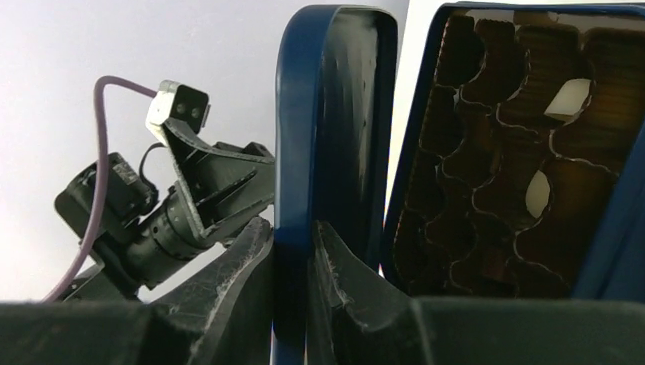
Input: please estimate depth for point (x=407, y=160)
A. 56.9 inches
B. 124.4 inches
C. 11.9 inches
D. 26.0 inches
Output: C
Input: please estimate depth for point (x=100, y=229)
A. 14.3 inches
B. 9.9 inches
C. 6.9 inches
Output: A
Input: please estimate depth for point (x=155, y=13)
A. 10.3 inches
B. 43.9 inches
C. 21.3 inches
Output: C
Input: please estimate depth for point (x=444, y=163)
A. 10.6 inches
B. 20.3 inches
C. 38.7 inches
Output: A
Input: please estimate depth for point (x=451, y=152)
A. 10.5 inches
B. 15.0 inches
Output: A
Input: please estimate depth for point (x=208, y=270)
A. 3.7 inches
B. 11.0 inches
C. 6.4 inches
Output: A
